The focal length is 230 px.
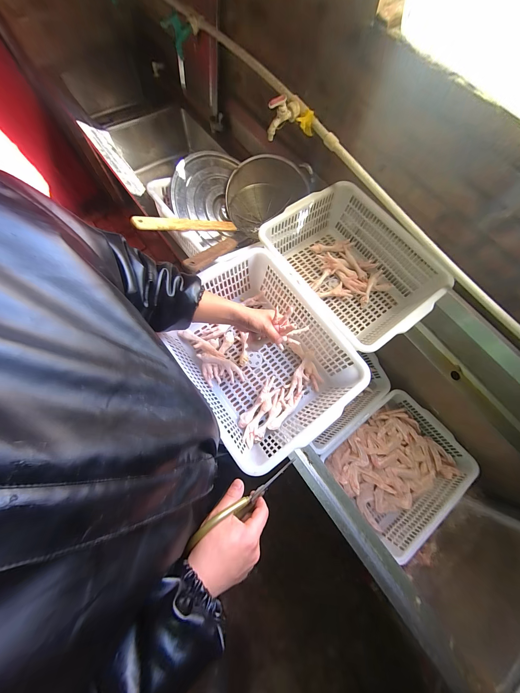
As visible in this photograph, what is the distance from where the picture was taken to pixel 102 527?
17.4cm

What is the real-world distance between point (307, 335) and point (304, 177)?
61.2 centimetres

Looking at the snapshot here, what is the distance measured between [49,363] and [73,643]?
0.196 metres

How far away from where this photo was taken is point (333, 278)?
2.744 ft

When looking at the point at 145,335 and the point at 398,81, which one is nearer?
the point at 145,335

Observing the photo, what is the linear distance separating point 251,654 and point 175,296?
6.068 feet

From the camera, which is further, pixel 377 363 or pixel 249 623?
pixel 249 623

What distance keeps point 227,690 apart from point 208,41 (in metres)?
2.893

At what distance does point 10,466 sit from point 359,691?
188.1cm

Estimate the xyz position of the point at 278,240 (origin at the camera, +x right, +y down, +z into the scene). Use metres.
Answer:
(0.064, -0.363, 0.783)

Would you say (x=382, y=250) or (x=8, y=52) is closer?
(x=382, y=250)

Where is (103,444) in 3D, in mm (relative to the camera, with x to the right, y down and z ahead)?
(-124, 77, 181)

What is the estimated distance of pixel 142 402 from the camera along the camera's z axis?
9.35 inches

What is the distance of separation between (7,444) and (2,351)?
0.212 ft

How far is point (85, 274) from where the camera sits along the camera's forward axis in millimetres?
220

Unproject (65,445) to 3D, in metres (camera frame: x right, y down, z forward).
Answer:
(-0.134, 0.068, 0.158)

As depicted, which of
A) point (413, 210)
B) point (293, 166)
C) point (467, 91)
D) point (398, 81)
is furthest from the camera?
point (293, 166)

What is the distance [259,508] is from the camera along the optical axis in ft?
1.211

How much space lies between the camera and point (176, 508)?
25.9cm

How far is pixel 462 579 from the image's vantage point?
793mm

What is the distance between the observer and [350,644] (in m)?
1.115

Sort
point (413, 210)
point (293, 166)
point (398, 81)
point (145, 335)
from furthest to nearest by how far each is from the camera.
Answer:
point (293, 166) > point (413, 210) > point (398, 81) > point (145, 335)

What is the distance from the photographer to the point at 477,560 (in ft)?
2.676
